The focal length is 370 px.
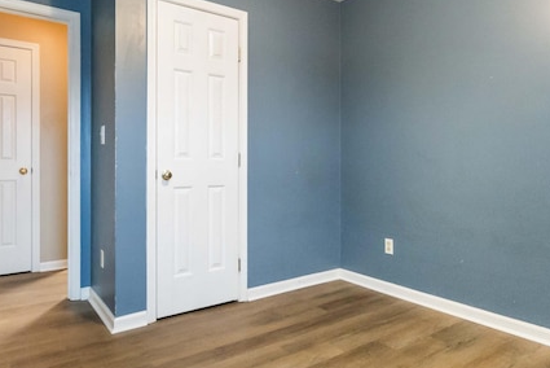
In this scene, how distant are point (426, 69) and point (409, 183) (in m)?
0.82

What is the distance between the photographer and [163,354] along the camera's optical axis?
1.95m

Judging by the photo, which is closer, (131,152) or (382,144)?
(131,152)

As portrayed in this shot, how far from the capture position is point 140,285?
90.8 inches

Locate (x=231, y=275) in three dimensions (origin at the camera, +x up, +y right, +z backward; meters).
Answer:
(-0.66, -0.32, -2.69)

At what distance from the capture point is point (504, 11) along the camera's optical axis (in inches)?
90.2

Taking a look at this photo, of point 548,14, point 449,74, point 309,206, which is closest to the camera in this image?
point 548,14

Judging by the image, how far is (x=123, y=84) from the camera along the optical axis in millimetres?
2237

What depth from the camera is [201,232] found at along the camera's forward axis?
2568mm

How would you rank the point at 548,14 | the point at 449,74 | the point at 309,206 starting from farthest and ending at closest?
the point at 309,206 → the point at 449,74 → the point at 548,14

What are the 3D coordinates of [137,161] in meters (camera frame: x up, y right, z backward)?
(0.14, -0.86, -2.30)

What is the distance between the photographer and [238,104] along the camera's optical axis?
2.71 metres

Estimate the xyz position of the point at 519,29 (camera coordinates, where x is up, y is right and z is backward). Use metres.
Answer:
(0.91, 1.43, -2.23)

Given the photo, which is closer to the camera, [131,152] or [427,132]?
[131,152]

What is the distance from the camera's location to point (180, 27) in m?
2.43

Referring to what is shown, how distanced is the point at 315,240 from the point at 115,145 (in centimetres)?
176

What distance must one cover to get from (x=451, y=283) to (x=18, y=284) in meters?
3.39

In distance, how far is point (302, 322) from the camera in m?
2.39

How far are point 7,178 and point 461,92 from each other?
3808mm

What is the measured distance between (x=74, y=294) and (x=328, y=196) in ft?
7.03

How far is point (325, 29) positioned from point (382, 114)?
0.91 meters

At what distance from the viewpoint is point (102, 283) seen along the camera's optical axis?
2487 mm

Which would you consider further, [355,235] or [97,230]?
[355,235]
